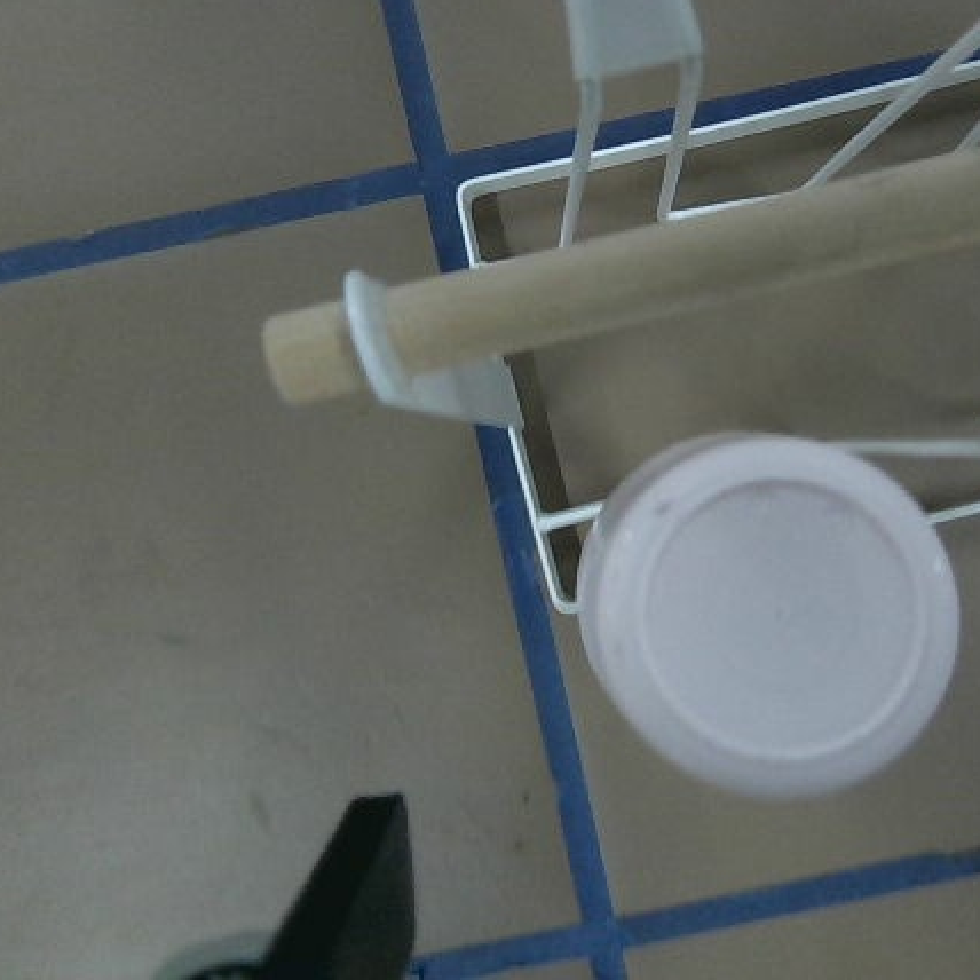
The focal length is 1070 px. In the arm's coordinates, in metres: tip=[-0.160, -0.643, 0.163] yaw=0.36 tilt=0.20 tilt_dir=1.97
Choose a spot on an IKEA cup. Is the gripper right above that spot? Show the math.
IKEA cup: at (772, 617)
Going straight down, the gripper lands at: (724, 806)
Error right in the picture ≈ 0.009 m
Error up in the picture ≈ 0.029 m
Picture right, in the arm's axes = (cos(yaw), sin(yaw)) = (cos(0.36), sin(0.36)) = (0.936, 0.352)
Picture up, in the arm's axes = (-sin(yaw), cos(yaw)) = (-0.352, 0.936)
Move = error right × picture right + error up × picture up = 0.009 × (0.936, 0.352) + 0.029 × (-0.352, 0.936) = (-0.002, 0.030) m
Goal = tip + move = (-0.160, -0.643) + (-0.002, 0.030) = (-0.162, -0.613) m
Length of the move = √((-0.002)² + 0.030²) = 0.030 m
Lined up (within 0.02 m)? 0.030 ≥ 0.02, so no
